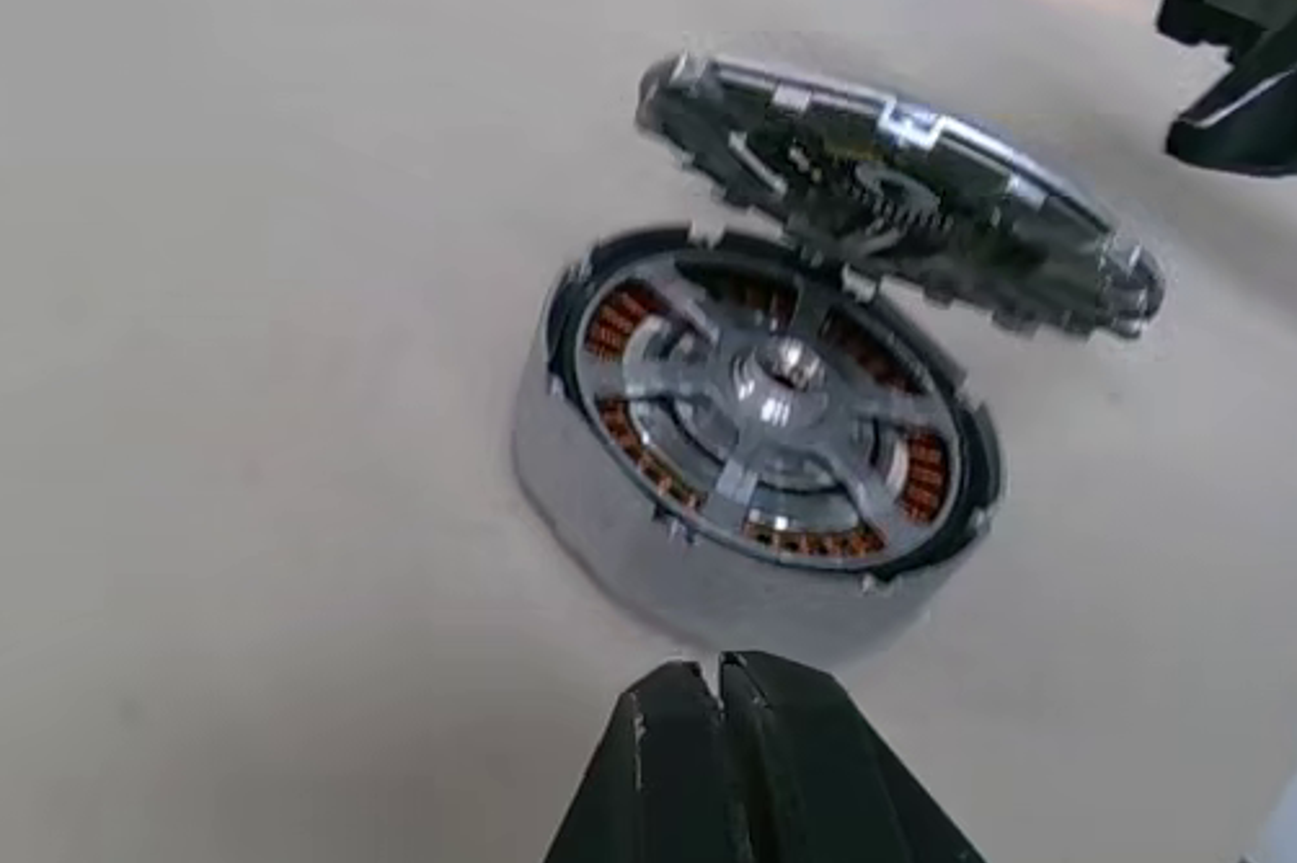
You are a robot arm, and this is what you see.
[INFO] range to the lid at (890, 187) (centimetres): 15
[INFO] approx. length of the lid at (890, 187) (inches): 3
